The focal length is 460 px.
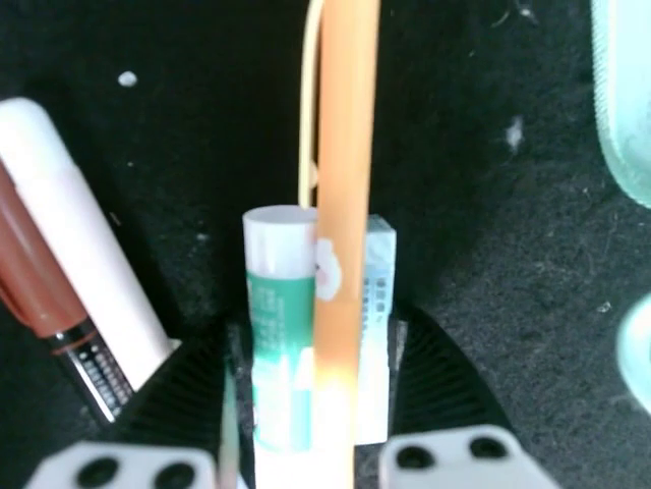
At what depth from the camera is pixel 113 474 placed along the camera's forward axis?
0.07m

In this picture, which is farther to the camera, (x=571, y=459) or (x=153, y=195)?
(x=571, y=459)

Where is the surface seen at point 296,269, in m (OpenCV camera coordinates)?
(-0.005, 0.008, 0.107)

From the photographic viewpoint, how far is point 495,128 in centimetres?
12.7

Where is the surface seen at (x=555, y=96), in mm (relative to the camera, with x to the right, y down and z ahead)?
(64, -38, 126)

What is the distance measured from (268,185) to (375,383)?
0.06 m

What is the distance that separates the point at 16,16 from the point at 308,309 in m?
0.10

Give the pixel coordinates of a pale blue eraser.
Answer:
[381,306]

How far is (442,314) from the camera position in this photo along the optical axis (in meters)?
0.14

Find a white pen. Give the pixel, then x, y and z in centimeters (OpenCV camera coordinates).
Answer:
(76,245), at (-6.0, 0.2, 11.4)

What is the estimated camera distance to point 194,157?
121mm

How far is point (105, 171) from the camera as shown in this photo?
0.12 meters

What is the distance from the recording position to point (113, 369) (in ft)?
0.42

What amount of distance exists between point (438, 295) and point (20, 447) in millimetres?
136

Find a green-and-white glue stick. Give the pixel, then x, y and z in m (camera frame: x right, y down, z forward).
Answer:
(277, 336), at (-0.011, 0.025, 0.113)

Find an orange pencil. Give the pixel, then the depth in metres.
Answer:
(346, 183), 0.104 metres

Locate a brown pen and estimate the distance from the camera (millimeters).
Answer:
(36,285), 116 millimeters

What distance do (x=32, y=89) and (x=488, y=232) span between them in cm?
12.6

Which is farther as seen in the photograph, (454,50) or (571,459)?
(571,459)

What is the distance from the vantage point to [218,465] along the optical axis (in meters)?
0.08

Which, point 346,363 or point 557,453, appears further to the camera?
point 557,453

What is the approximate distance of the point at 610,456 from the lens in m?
0.18
